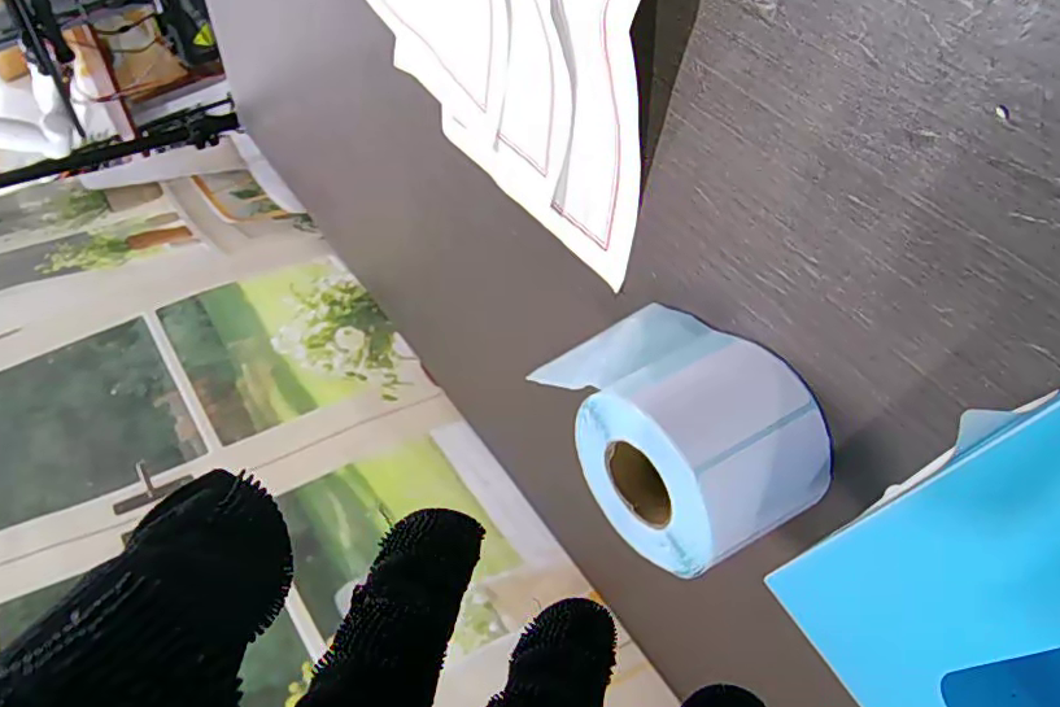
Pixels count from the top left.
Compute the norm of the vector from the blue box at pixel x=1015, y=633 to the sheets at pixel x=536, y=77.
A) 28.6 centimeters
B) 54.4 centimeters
A
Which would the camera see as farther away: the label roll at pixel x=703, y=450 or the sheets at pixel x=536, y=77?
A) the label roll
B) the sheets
B
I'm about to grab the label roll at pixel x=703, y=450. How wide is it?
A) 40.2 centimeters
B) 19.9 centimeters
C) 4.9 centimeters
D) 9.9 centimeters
D
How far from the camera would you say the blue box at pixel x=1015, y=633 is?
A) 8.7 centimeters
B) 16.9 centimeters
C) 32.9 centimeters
B
